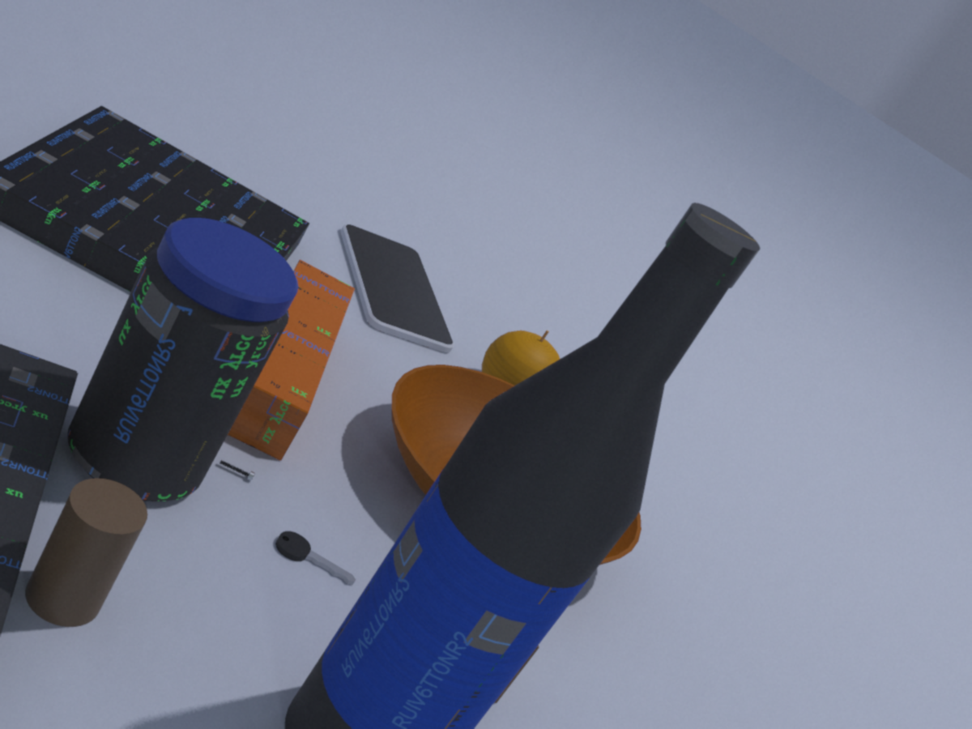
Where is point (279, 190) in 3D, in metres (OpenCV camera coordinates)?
(-0.182, -0.154, 1.020)

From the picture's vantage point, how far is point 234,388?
57.7 cm

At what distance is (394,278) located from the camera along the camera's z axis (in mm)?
975

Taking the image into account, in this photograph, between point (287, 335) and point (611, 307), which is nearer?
point (287, 335)

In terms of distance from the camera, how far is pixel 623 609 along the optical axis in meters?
0.760

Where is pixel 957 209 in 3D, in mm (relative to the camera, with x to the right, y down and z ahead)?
(1475, -485, 3604)

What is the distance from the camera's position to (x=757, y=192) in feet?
7.050

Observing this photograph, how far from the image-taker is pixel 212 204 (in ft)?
2.872

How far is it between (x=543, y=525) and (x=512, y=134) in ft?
3.932

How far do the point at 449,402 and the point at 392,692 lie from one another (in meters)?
0.354

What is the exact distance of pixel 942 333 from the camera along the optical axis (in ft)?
6.518

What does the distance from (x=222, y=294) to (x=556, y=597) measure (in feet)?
0.700

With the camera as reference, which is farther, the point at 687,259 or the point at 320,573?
the point at 320,573

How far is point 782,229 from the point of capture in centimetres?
199.2

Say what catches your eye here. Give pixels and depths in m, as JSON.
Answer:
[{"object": "key", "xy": [303, 551], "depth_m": 0.634}, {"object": "cylinder", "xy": [85, 552], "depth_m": 0.492}]

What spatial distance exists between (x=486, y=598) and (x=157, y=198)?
19.55 inches

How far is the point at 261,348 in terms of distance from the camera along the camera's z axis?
571mm
